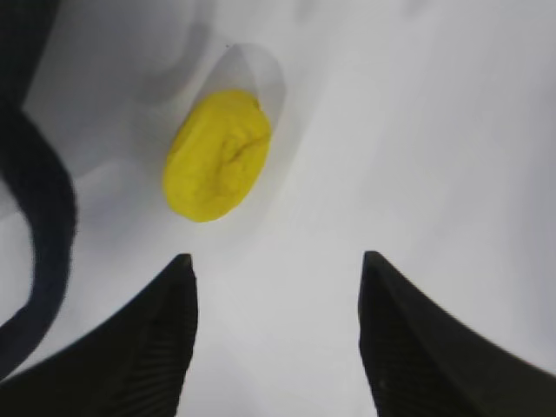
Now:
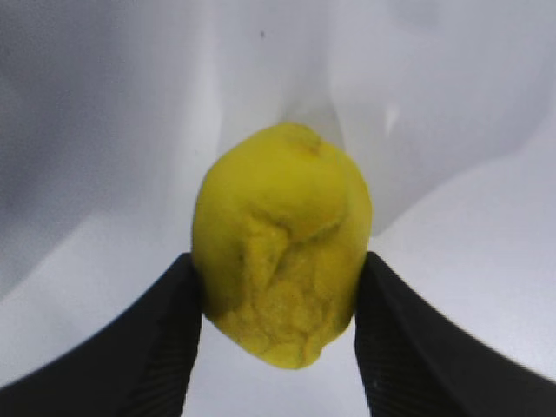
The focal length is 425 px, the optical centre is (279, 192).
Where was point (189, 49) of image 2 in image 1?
[207, 54]
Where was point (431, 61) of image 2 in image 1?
[325, 83]
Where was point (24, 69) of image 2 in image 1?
[107, 45]
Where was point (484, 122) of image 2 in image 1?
[346, 118]
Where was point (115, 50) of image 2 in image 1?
[165, 46]
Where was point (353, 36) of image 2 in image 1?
[290, 64]
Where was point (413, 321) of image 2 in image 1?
on the gripper
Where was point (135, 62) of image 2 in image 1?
[175, 54]
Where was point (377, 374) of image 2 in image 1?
on the gripper
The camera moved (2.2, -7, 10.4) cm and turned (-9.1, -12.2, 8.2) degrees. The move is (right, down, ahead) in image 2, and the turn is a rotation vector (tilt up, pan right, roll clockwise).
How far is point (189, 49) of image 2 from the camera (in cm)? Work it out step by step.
Match in image 1: (207, 54)
Lens distortion: small
With the camera's turn undone = (207, 54) rotated by (9.1, 12.2, -8.2) degrees = (272, -16)
Parallax in x = 272 - 189 = 83 px
Pixels from centre = 272 - 279 = -7 px
Depth = (focal length * move right - pixels from centre * move ahead) / parallax = (425 * 2.2 - (-7) * 10.4) / 83 = (935 - (-72.8)) / 83 = 1007.8 / 83 = 12.1 cm
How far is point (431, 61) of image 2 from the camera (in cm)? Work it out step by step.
Match in image 1: (325, 83)
Lens distortion: small
With the camera's turn undone = (325, 83) rotated by (9.1, 12.2, -8.2) degrees = (402, -13)
Parallax in y = -13 - 61 = -74 px
Pixels from centre = -13 - 192 = -205 px
Depth = (focal length * move down - pixels from centre * move ahead) / parallax = (425 * (-7) - (-205) * 10.4) / (-74) = (-2975 - (-2132)) / (-74) = -843 / (-74) = 11.4 cm
